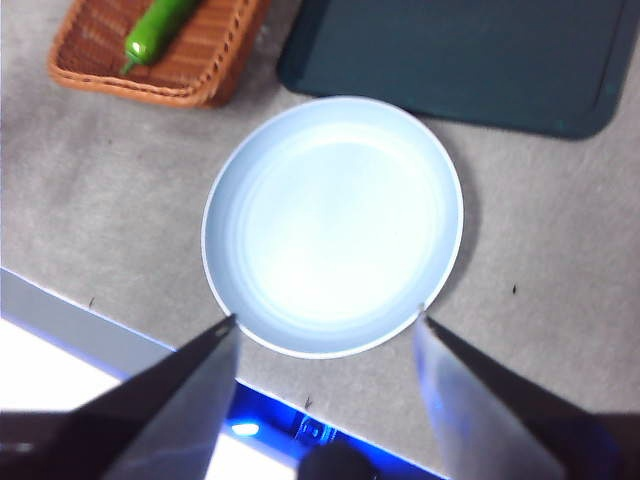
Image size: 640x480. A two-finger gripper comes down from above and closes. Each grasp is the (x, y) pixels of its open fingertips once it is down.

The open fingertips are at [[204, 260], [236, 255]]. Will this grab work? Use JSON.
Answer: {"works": true}

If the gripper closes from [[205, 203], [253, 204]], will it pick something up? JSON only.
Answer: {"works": true}

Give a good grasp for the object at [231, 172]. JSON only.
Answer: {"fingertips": [[401, 152], [431, 121]]}

